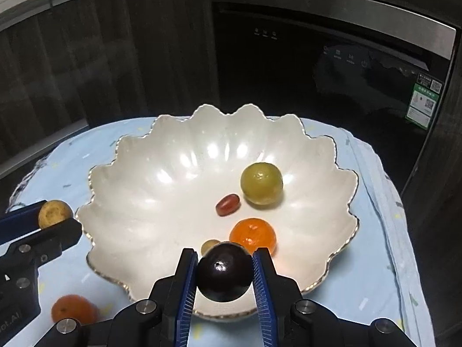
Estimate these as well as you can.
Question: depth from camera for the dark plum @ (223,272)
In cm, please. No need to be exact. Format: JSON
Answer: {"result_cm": 11}

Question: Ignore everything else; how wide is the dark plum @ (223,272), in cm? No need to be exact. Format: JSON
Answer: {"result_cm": 3}

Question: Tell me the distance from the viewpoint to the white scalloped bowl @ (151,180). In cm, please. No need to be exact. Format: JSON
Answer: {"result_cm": 34}

